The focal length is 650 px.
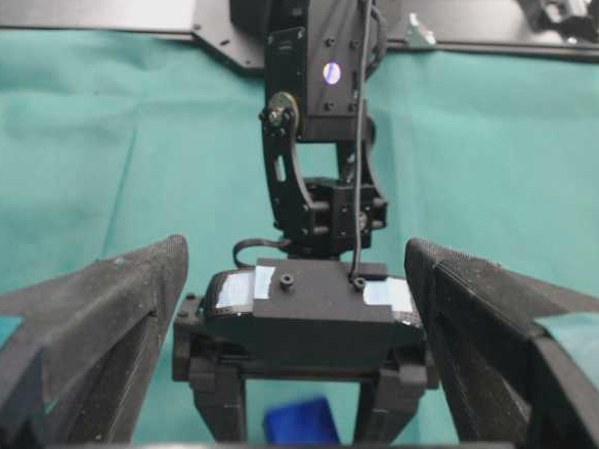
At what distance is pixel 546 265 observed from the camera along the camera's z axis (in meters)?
0.521

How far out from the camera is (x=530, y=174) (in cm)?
58.2

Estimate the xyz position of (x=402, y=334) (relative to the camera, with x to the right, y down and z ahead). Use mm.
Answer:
(39, 42, 248)

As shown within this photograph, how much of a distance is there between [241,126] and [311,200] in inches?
12.75

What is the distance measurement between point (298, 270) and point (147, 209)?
1.008 feet

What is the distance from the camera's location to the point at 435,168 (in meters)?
0.581

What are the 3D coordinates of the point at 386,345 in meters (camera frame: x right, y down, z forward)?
(0.034, 0.047, 0.252)

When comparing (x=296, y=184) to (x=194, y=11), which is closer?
(x=296, y=184)

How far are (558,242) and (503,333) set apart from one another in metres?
0.464

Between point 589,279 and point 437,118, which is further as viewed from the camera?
point 437,118

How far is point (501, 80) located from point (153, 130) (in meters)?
0.344

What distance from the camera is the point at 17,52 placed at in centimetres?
64.0

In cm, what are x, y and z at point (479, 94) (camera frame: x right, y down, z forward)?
(17.6, -12.7, 64.0)

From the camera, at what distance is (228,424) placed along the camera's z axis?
0.301m

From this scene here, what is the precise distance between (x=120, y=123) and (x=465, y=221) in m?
0.321

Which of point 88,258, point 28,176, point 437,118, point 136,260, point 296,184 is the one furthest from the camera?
point 437,118

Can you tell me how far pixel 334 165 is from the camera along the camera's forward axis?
57.7cm

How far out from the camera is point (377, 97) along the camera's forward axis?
0.632 m

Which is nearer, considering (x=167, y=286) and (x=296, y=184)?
(x=167, y=286)

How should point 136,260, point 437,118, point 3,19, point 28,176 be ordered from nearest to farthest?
point 136,260 → point 28,176 → point 437,118 → point 3,19

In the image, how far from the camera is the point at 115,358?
0.441 feet

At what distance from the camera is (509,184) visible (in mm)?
573

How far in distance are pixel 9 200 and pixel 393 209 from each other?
32.1cm
